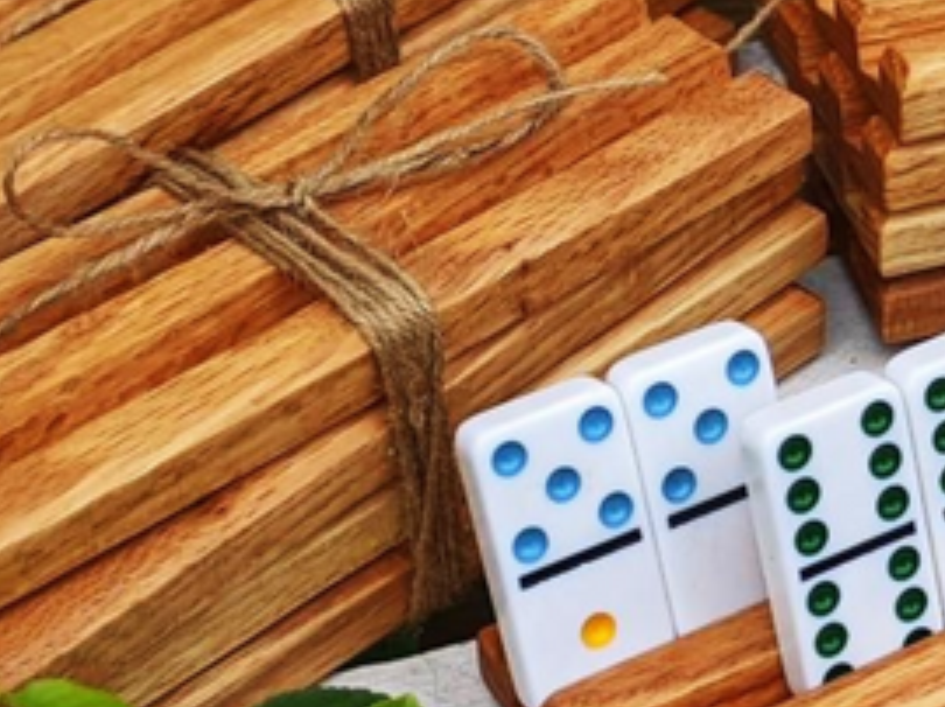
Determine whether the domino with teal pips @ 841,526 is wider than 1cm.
Yes

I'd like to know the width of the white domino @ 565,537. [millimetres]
28mm

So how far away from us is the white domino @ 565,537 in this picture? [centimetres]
71.0cm

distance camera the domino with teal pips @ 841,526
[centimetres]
70.6cm

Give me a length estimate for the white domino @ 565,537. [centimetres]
4.8cm

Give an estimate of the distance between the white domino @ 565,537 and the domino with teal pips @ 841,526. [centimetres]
4.7cm

